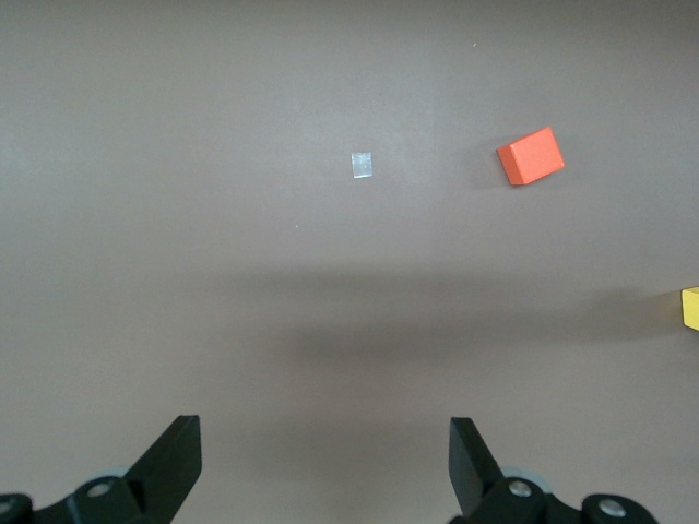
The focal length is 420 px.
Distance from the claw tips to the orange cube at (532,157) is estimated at 42.0 cm.
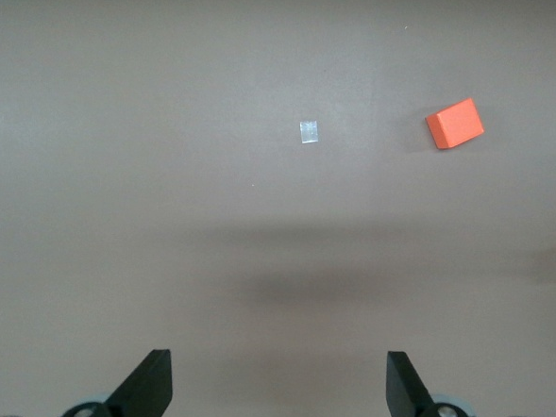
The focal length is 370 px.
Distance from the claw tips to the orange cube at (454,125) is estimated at 41.9 cm.
